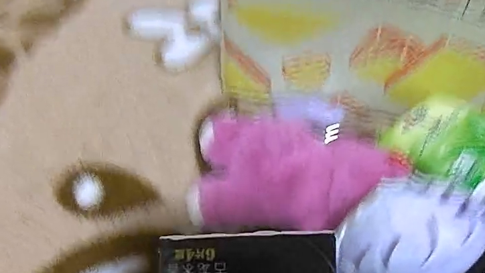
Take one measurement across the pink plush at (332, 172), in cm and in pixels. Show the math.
Real size ~ 10.0 cm
Edge pixels: (212, 172), (406, 173)
Size in pixels = sqrt((406 - 212)**2 + (173 - 172)**2) = 194 px
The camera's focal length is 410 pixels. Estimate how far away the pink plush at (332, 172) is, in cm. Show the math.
Depth = focal length * real size / size in pixels = 410 * 10.0 / 194 = 21.1 cm
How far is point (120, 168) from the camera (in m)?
0.230
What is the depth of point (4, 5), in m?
0.357
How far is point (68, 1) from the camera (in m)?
0.326
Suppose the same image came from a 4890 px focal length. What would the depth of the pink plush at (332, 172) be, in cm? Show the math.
Depth = focal length * real size / size in pixels = 4890 * 10.0 / 194 = 252.1 cm
